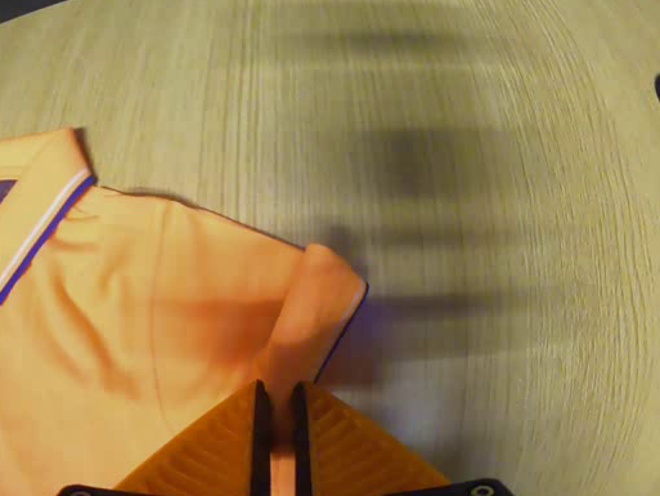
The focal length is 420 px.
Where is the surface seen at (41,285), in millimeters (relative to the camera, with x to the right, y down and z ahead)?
(-149, 26, 178)

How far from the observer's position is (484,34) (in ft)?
0.67

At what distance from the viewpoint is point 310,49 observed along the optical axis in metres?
0.21

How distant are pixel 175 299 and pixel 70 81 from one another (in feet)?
0.60

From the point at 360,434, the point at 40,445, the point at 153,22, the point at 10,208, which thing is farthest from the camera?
the point at 153,22

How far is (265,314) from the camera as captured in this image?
0.18m

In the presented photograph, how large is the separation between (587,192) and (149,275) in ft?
0.73

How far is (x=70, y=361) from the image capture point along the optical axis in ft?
0.56

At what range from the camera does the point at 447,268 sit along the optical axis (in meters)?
0.18

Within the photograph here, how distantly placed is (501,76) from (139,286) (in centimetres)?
22.7

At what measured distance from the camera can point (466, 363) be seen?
6.75 inches

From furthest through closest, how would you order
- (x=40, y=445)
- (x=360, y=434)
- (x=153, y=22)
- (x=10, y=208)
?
(x=153, y=22) → (x=10, y=208) → (x=40, y=445) → (x=360, y=434)

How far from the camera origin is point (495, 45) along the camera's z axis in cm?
20.3

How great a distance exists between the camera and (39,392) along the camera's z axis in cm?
16.6

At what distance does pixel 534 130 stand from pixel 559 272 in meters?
0.08

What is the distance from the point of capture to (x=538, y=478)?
156 mm

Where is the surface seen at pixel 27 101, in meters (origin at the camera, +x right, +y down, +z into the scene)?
(-0.206, -0.113, 0.211)

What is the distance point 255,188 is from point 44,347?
5.76 inches

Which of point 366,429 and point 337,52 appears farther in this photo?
point 337,52

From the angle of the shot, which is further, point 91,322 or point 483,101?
point 483,101

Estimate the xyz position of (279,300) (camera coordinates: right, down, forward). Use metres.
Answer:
(-0.022, 0.027, 0.181)

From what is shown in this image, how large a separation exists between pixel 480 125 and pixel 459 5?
10.3cm

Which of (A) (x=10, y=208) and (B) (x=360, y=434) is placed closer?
(B) (x=360, y=434)
